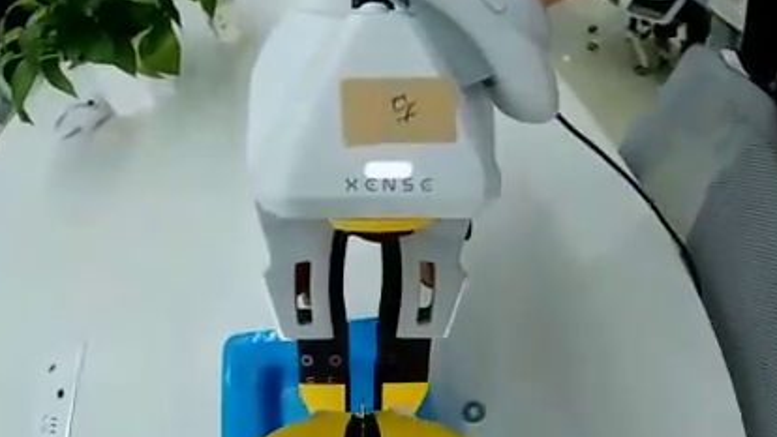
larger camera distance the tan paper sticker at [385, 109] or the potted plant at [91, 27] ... The potted plant.
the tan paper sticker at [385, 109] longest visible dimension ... 2.5 cm.
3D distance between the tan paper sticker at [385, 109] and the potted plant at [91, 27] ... 49.6 cm.
